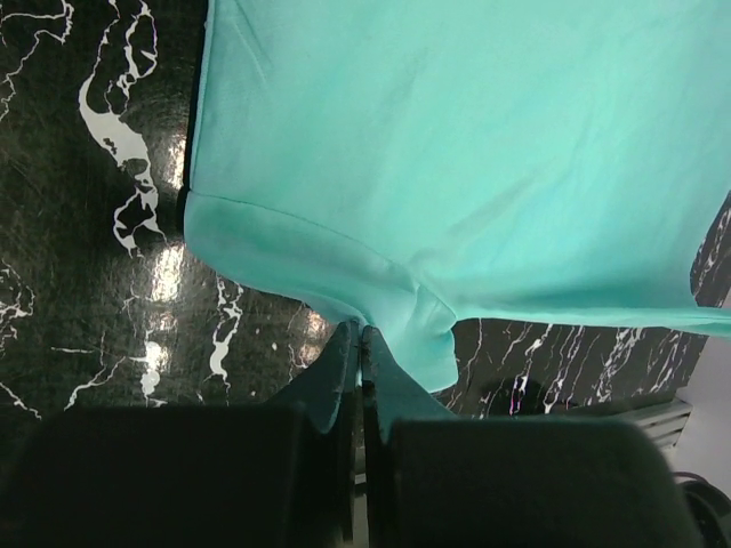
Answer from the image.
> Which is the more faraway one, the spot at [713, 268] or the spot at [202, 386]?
It's the spot at [713, 268].
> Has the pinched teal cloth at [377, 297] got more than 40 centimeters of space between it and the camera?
no
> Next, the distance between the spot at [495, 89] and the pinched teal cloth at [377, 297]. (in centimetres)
14.7 centimeters
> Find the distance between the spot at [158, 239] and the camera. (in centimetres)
19.8 centimeters.
